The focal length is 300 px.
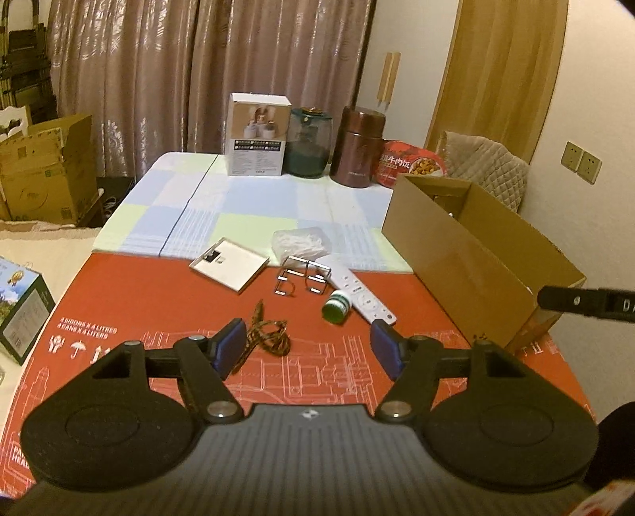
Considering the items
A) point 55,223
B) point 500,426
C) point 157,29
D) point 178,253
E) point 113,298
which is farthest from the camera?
point 157,29

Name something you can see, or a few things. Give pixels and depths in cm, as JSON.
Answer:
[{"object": "red sheet", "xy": [357, 381], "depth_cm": 30.9}, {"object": "white remote", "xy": [359, 292], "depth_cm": 41.1}]

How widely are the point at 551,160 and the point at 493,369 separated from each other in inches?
45.28

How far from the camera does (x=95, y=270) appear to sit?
0.363 metres

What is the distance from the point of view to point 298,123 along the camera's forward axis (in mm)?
650

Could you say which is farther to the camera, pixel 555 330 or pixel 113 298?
pixel 555 330

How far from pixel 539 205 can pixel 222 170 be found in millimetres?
1091

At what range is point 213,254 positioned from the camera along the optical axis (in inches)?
17.39

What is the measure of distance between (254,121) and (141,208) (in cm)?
30.7

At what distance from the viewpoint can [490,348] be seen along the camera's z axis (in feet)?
0.268

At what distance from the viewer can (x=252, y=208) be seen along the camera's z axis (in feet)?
1.878

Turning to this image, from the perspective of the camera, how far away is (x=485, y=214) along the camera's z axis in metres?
0.550

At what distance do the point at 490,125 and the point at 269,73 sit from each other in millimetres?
1089

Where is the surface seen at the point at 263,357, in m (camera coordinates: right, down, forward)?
(-0.052, 0.118, 0.317)

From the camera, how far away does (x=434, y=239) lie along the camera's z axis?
0.430m

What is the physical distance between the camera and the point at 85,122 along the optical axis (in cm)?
83.5

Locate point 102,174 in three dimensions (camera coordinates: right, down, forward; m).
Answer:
(-1.302, -0.490, 1.480)

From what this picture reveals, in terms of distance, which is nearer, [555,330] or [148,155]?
[555,330]
